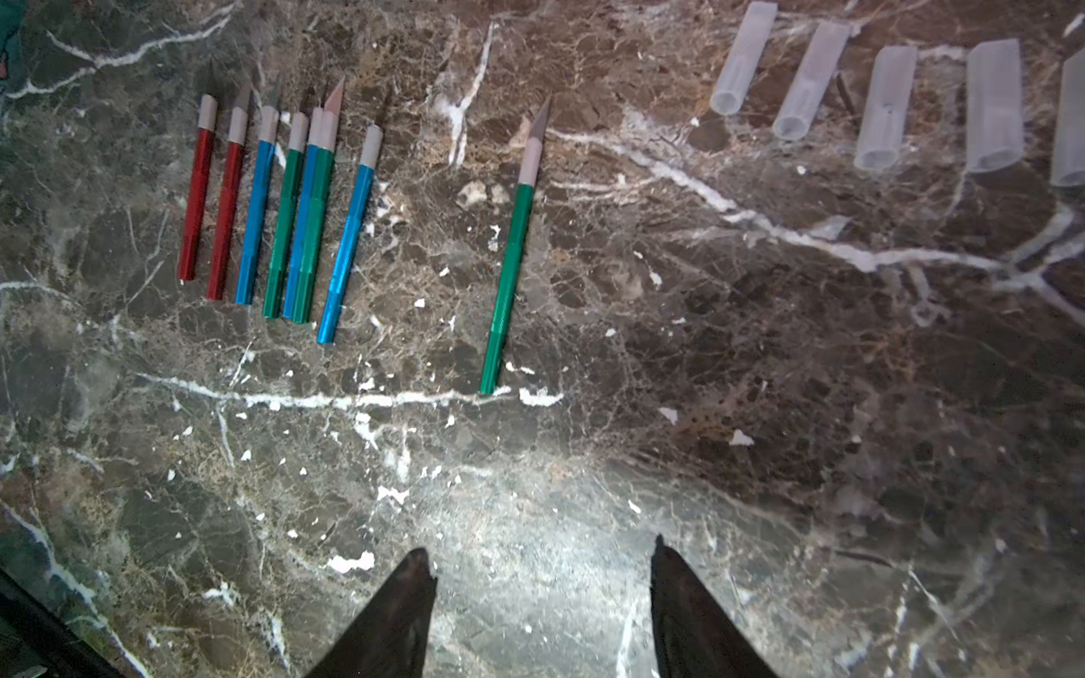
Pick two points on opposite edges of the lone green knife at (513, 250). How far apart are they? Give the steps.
Real span ≈ 13.4 cm
Edge pixels: (487, 394), (541, 106)
Span in the image = √((541 − 487)² + (394 − 106)²) = 293 px
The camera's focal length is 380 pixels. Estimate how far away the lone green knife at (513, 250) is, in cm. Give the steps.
Distance = focal length × real span ÷ span in the image = 380 × 13.4 ÷ 293 = 17.4 cm
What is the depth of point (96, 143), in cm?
29.6
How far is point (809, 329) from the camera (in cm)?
14.8
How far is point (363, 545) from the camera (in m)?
0.203
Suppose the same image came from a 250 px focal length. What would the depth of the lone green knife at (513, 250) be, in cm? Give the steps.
Distance = focal length × real span ÷ span in the image = 250 × 13.4 ÷ 293 = 11.4 cm
